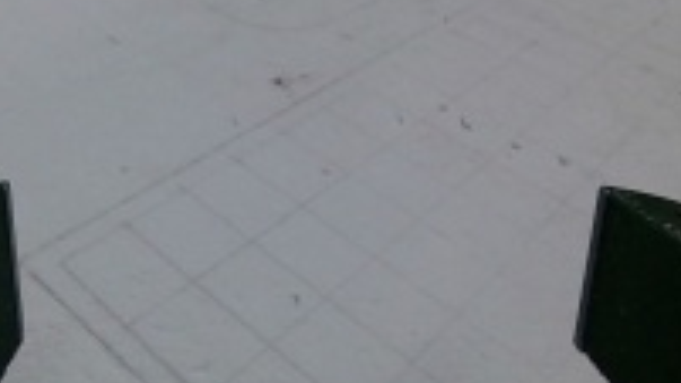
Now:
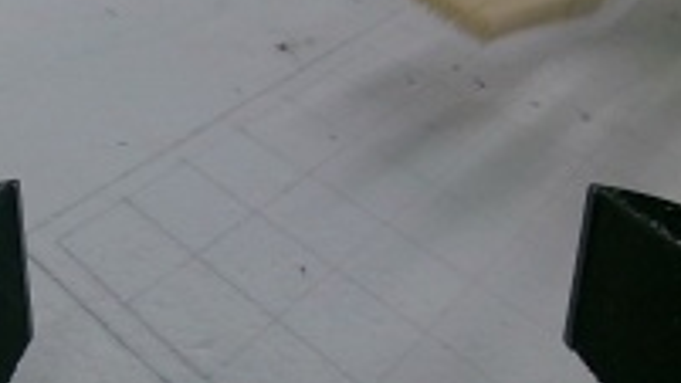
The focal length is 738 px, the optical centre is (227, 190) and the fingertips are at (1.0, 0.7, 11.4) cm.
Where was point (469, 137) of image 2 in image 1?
[453, 175]
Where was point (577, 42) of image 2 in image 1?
[556, 89]
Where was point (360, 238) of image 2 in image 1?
[350, 270]
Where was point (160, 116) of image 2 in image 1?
[161, 145]
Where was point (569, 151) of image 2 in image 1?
[547, 193]
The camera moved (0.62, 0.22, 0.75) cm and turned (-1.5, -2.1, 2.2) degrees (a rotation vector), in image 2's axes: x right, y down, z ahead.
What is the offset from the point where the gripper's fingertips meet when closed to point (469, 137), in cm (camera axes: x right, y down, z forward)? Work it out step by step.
In image 1: (453, 175)
Lens distortion: small
Without the rotation = (453, 175) rotated by (1.5, 2.1, -2.2) degrees = (482, 146)
Disparity in x = 482 − 469 = 13 px
Pixels from centre = 482 − 227 = 255 px
Depth = (focal length × move right − pixels from centre × move ahead) ÷ disparity = (738 × 0.62 − 255 × 0.75) ÷ 13 = (457.56 − 191.25) ÷ 13 = 266.31 ÷ 13 = 20.5 cm
Right of the camera = (x − centre x) × depth ÷ focal length = (469 − 227) × 20.5 ÷ 738 = 6.7 cm
Down from the camera = (y − centre y) × depth ÷ focal length = (137 − 190) × 20.5 ÷ 738 = -1.5 cm
Offset = (right, down, depth) − fingertips = (6.7, -1.5, 20.5) − (1.0, 0.7, 11.4) = (5.7, -2.2, 9.1) cm
Is that point where the fingertips would close? no
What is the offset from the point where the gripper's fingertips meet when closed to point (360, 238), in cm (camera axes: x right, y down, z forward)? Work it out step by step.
In image 1: (350, 270)
Lens distortion: small
Without the rotation = (350, 270) rotated by (1.5, 2.1, -2.2) degrees = (380, 246)
Disparity in x = 380 − 360 = 20 px
Pixels from centre = 380 − 227 = 153 px
Depth = (focal length × move right − pixels from centre × move ahead) ÷ disparity = (738 × 0.62 − 153 × 0.75) ÷ 20 = (457.56 − 114.75) ÷ 20 = 342.81 ÷ 20 = 17.1 cm
Right of the camera = (x − centre x) × depth ÷ focal length = (360 − 227) × 17.1 ÷ 738 = 3.1 cm
Down from the camera = (y − centre y) × depth ÷ focal length = (238 − 190) × 17.1 ÷ 738 = 1.1 cm
Offset = (right, down, depth) − fingertips = (3.1, 1.1, 17.1) − (1.0, 0.7, 11.4) = (2.1, 0.4, 5.7) cm
Is that point where the fingertips would close? no
